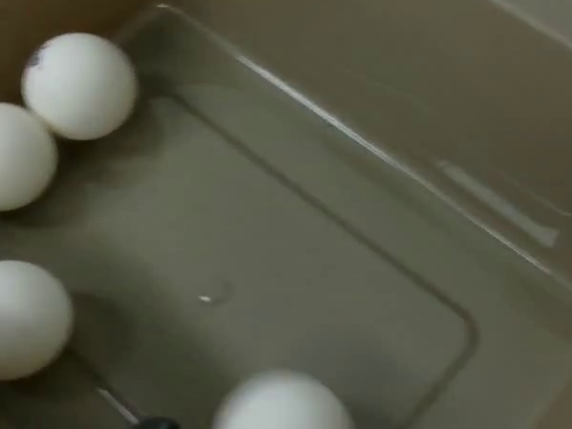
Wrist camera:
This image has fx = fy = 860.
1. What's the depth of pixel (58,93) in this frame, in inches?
13.3
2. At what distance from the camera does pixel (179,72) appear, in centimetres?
37.7
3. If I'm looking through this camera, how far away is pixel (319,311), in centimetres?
31.2
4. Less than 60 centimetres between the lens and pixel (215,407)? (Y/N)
Y
